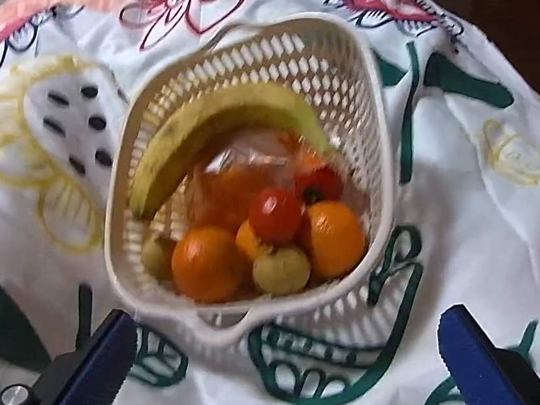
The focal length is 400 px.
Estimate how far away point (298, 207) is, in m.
0.200
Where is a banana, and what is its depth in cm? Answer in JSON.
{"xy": [249, 104], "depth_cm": 22.3}
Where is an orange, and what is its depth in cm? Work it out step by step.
Pixel: (210, 268)
Edge pixels: (172, 265), (247, 265)
Span in pixels = 247 - 172 = 75 px
Real span: about 3.9 cm
Distance = focal length * real span / span in pixels = 400 * 3.9 / 75 = 20.8 cm
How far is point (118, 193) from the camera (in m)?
0.229
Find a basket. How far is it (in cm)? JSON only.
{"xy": [314, 55], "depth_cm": 23.1}
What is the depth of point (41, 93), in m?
0.263
